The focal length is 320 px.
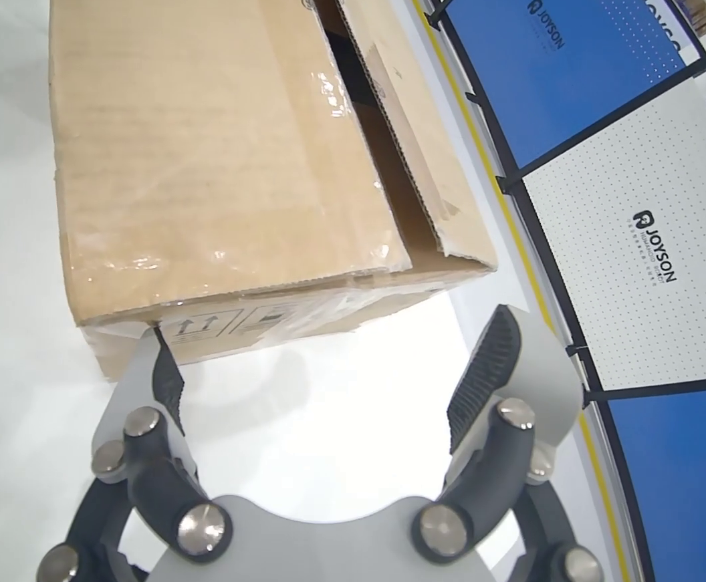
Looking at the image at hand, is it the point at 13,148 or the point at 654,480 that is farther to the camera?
the point at 654,480

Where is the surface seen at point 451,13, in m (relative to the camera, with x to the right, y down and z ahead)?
(0.720, -2.028, 2.337)

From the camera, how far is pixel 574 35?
1.825 m

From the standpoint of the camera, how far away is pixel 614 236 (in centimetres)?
188.3

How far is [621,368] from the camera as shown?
1916mm

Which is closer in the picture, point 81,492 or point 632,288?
point 81,492

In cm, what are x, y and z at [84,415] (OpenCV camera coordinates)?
(-18.2, 8.5, 20.4)

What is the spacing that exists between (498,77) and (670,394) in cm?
218.4

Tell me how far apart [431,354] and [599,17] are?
2.405 metres

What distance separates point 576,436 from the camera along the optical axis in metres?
1.869

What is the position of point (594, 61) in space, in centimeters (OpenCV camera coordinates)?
(135.5, -128.6, 179.1)

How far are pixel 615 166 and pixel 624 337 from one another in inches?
38.48

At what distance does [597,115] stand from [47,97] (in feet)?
8.010

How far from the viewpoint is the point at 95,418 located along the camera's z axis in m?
0.208

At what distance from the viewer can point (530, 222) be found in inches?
88.27

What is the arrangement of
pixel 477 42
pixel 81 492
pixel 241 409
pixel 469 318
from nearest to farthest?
pixel 81 492, pixel 241 409, pixel 469 318, pixel 477 42

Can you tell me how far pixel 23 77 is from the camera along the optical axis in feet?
0.779

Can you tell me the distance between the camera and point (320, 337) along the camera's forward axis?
1.101 ft

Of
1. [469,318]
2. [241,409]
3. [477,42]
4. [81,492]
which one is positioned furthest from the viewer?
[477,42]

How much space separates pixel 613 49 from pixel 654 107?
0.391 m

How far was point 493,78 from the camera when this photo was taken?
2.235 m

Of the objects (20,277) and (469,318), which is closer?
(20,277)

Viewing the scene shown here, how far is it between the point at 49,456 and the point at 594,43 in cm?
265.8
